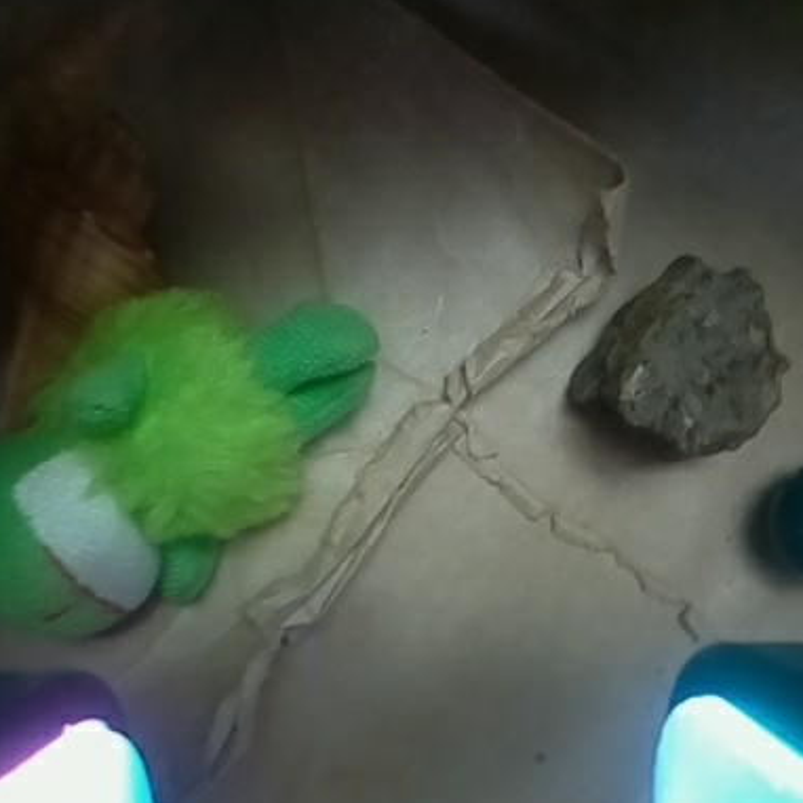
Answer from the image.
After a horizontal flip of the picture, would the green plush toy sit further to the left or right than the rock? right
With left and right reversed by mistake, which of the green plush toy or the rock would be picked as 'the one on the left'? the rock
